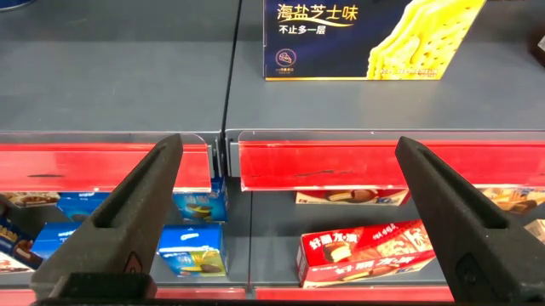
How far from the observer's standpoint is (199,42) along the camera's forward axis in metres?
0.296

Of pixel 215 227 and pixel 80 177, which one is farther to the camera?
pixel 215 227

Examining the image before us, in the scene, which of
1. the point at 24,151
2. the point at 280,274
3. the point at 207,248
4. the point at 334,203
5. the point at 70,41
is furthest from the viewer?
the point at 334,203

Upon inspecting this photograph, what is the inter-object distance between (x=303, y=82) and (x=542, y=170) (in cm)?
21.2

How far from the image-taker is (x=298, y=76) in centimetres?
25.4

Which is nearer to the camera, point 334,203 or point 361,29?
point 361,29

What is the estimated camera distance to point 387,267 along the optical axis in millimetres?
510

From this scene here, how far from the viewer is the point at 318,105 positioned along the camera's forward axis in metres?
0.236

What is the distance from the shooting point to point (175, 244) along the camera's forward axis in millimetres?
456

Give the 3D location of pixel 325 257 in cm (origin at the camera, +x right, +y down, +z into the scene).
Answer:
(9.2, 17.8, 46.6)

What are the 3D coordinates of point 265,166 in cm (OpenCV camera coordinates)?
(-0.5, 1.1, 21.9)

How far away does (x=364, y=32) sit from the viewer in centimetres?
22.4

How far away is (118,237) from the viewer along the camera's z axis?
0.235 ft

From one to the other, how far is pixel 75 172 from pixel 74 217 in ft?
1.188

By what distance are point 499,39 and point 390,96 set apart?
0.565ft

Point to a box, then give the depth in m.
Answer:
(366, 37), 0.228 m

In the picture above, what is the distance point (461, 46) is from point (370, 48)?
13.5 centimetres

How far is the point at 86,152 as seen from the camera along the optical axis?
210 millimetres
